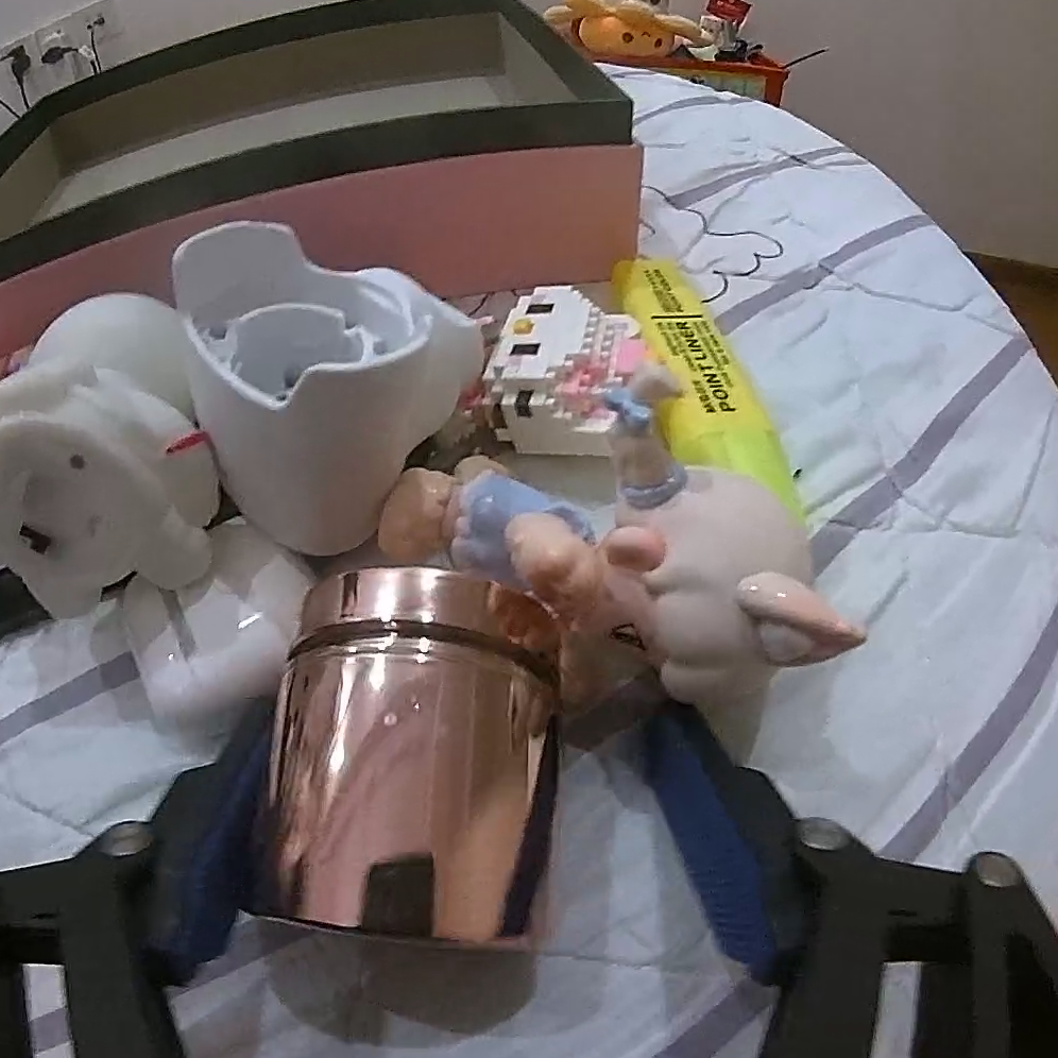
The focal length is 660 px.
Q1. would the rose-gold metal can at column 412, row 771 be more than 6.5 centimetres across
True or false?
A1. False

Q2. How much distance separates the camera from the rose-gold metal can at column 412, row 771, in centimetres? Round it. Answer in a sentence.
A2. In this image, the depth of the rose-gold metal can at column 412, row 771 is roughly 8 centimetres.

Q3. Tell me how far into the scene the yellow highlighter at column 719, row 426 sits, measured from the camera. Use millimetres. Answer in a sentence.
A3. The yellow highlighter at column 719, row 426 appears at a camera distance of 136 millimetres.

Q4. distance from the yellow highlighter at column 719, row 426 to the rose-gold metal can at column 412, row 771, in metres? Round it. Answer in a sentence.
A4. The rose-gold metal can at column 412, row 771 lies at a distance from the yellow highlighter at column 719, row 426 of about 0.10 metres.

